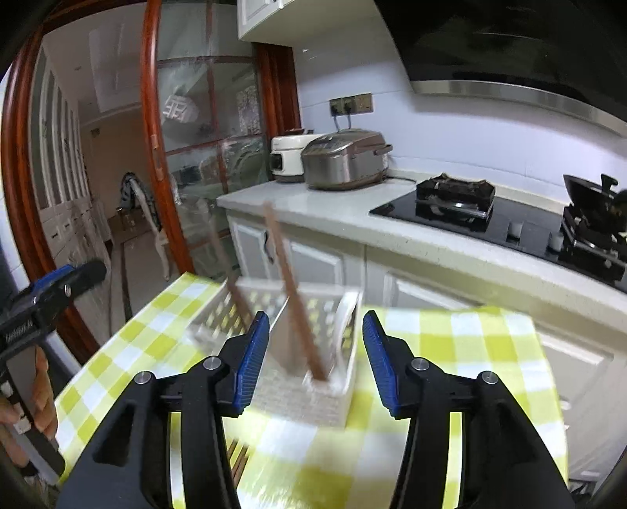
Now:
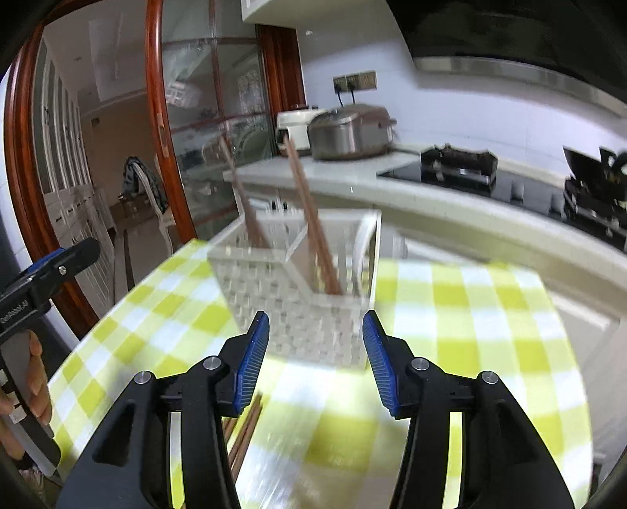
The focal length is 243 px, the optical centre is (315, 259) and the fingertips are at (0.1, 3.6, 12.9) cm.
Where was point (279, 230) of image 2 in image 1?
[261, 298]
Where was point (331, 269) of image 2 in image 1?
[310, 343]
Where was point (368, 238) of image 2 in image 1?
[349, 312]
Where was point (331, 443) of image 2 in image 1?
[313, 489]
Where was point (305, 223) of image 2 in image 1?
[286, 295]
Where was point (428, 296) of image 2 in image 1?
[415, 349]
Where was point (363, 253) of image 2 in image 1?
[344, 327]
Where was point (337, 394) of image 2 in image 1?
[318, 449]
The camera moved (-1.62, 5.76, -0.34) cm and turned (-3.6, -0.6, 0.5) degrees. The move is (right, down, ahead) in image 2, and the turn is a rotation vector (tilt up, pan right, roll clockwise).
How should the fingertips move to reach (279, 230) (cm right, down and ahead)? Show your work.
Same point in image 1: (261, 298)
Lens distortion: small
Without the rotation = (261, 298) rotated by (3.6, 0.6, -0.5) degrees = (264, 283)
Parallax in y = 283 - 230 = 53 px
Pixels from centre = 283 - 259 = 24 px
Depth = (focal length · move down - pixels from centre · move ahead) / parallax = (243 · 5.76 - 24 · (-0.34)) / 53 = (1399.68 - (-8.16)) / 53 = 1407.84 / 53 = 26.6 cm
Right of the camera = (x - centre x) · depth / focal length = (279 - 315) · 26.6 / 243 = -3.9 cm
Down from the camera = (y - centre y) · depth / focal length = (230 - 259) · 26.6 / 243 = -3.2 cm
Offset = (right, down, depth) - fingertips = (-3.9, -3.2, 26.6) - (0.1, 3.6, 12.9) = (-4.0, -6.8, 13.7) cm
Between the fingers? no
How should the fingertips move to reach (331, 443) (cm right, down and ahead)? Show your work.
Same point in image 1: (313, 489)
Lens distortion: too large to triangulate
Estimated depth ≈ 17.6 cm
Right of the camera ≈ 1.5 cm
Down from the camera ≈ 17.0 cm
Offset = (right, down, depth) - fingertips = (1.5, 17.0, 17.6) - (0.1, 3.6, 12.9) = (1.4, 13.4, 4.7) cm
Between the fingers? no
